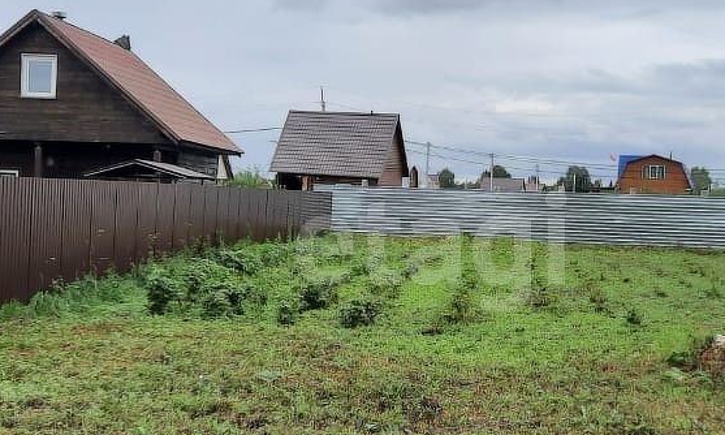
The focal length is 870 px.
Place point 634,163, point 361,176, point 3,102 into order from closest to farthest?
point 3,102 → point 361,176 → point 634,163

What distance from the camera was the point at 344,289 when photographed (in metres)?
12.3

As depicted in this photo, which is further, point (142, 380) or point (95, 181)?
point (95, 181)

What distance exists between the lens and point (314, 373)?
23.1 ft

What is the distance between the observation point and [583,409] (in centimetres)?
593

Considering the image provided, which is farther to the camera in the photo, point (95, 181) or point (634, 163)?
point (634, 163)

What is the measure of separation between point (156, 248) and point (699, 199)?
12872 millimetres

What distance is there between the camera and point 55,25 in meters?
20.5

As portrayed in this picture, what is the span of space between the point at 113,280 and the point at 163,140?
9.31 metres

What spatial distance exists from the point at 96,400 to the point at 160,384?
1.94ft

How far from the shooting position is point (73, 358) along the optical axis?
744cm

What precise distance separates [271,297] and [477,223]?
1058cm

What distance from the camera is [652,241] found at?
791 inches

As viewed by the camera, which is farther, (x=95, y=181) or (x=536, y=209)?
(x=536, y=209)

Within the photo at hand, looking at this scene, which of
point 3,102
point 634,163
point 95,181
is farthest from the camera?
point 634,163

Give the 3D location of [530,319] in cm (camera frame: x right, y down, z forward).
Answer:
(197, 120, 1004)

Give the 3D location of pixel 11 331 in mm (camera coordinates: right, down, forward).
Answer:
(-3370, 1102, 8667)

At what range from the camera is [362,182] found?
2870cm

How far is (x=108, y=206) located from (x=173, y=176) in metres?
8.06

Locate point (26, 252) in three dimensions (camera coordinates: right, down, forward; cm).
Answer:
(-373, 39, 1005)

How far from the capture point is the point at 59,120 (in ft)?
67.2

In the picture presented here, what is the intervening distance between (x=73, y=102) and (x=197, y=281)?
36.7 ft

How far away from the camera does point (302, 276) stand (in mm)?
13431
